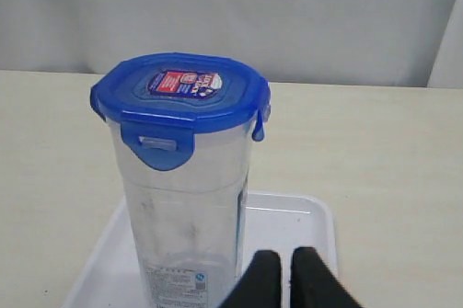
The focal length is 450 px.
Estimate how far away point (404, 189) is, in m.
0.491
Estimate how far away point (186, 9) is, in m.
0.657
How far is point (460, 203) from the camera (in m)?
0.477
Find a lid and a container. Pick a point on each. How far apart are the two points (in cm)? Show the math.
Lid: pixel (167, 97), depth ≈ 22.4 cm
Container: pixel (185, 115), depth ≈ 21.1 cm
Gap across the image ≈ 1.5 cm
Depth gap = 22.4 - 21.1 = 1.3 cm
Straight-line distance = sqrt(gap across the image^2 + depth gap^2) = sqrt(1.5^2 + 1.3^2) = 2.0 cm
